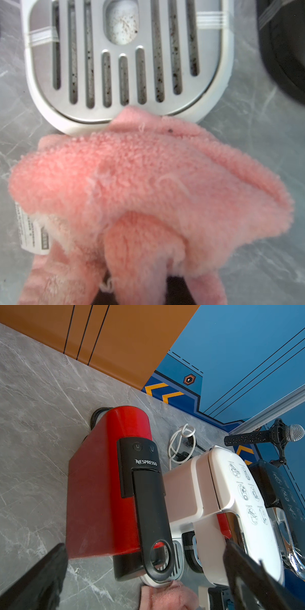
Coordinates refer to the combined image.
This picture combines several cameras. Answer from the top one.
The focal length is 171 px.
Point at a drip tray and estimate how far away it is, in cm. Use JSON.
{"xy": [61, 125], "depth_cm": 9.9}
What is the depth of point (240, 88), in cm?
11.0
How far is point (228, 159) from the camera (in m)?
0.083
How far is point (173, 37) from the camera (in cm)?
10.1
